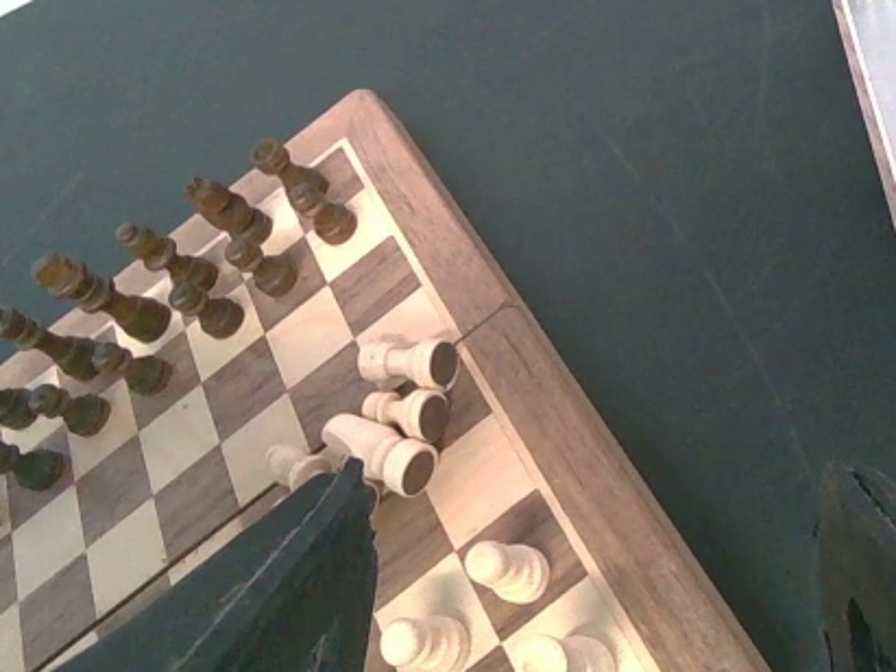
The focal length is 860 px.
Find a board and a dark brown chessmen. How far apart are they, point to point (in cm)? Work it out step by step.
Board: at (158, 492), depth ≈ 30.2 cm
Dark brown chessmen: at (66, 278), depth ≈ 30.9 cm
Offset across the image ≈ 8.4 cm
Depth offset = 30.9 - 30.2 = 0.7 cm
Total distance = sqrt(offset across the image^2 + depth offset^2) = sqrt(8.4^2 + 0.7^2) = 8.4 cm
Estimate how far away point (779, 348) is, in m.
0.270
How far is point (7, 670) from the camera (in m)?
0.288
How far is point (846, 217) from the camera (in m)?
0.284
